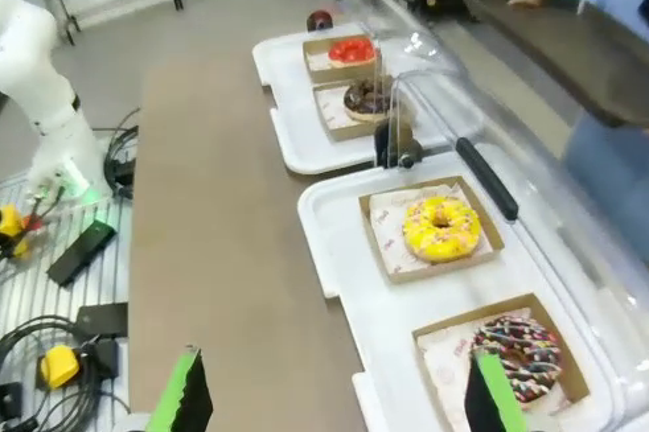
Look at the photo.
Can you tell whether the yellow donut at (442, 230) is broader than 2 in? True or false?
True.
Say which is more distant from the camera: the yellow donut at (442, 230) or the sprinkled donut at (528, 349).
The yellow donut.
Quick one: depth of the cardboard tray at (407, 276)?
About 21.0 in.
